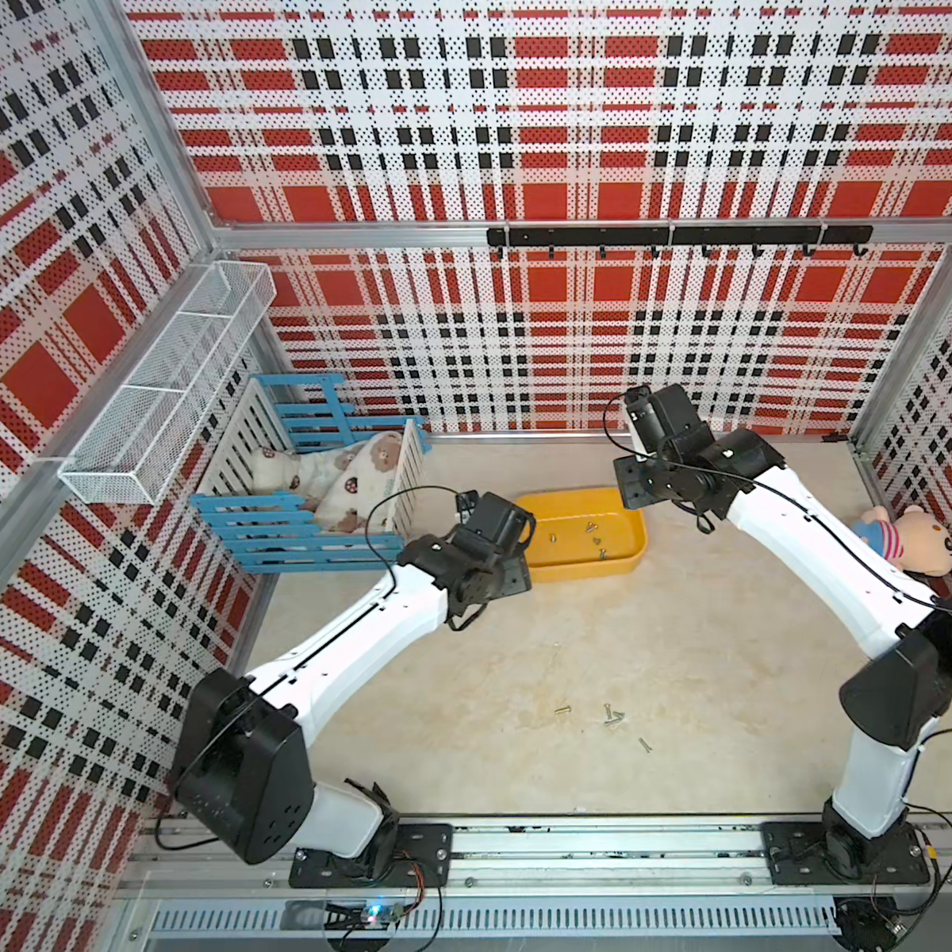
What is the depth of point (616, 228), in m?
0.891
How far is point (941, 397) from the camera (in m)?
1.028
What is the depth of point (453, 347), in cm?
112.4
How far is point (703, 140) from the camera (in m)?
0.829
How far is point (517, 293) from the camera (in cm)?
102.9
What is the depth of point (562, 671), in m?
0.919
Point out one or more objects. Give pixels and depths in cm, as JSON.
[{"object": "black hook rail", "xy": [808, 236], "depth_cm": 90.5}]
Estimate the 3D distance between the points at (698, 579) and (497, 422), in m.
0.558
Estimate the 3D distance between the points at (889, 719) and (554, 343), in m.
0.846
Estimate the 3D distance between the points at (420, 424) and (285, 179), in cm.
52.9
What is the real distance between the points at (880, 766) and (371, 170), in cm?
99.2
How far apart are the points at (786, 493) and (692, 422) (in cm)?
12.8
